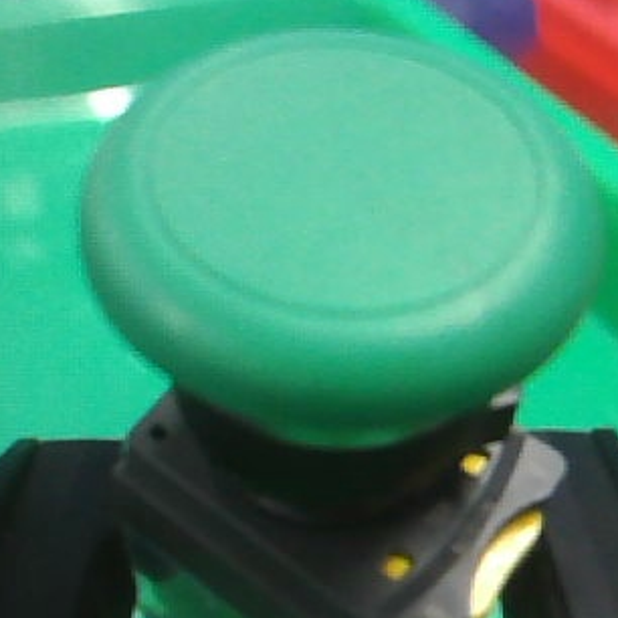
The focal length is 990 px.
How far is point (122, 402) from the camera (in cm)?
21.0
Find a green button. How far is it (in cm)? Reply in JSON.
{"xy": [342, 225], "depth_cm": 7.5}
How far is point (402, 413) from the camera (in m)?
0.069
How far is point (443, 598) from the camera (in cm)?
8.5
